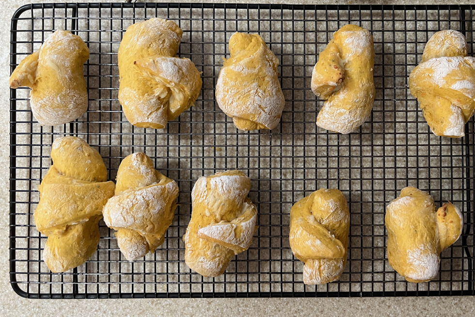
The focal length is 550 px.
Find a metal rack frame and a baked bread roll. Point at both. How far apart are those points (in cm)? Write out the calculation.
Metal rack frame: pixel (292, 152), depth ≈ 48.0 cm
Baked bread roll: pixel (72, 203), depth ≈ 43.6 cm
Gap across the image ≈ 17.8 cm
Depth gap = 48.0 - 43.6 = 4.4 cm
Total distance = √(gap across the image² + depth gap²) = √(17.8² + 4.4²) = 18.3 cm
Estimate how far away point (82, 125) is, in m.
0.476
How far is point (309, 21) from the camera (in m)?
0.477
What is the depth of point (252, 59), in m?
0.438
